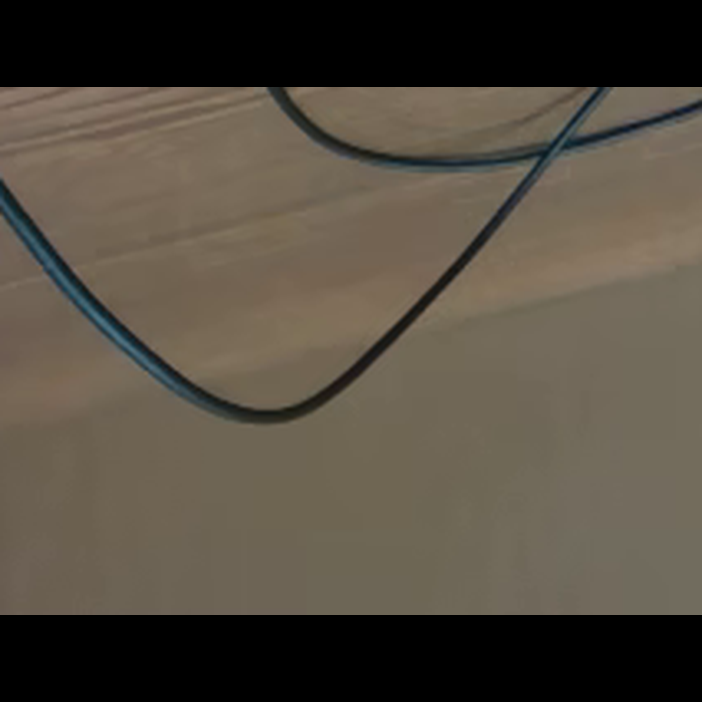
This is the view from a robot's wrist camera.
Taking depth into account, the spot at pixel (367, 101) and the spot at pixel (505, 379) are twenty-four centimetres apart.
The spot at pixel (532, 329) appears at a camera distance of sixty-three centimetres.
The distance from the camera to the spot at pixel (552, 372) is sixty-two centimetres.
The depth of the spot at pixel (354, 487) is sixty-four centimetres.
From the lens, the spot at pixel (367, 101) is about forty-four centimetres away.
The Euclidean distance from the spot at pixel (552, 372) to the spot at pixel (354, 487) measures thirteen centimetres.
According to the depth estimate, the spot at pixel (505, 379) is sixty-three centimetres from the camera.
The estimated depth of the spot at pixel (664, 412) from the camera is fifty-nine centimetres.
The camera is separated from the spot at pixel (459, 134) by forty-seven centimetres.
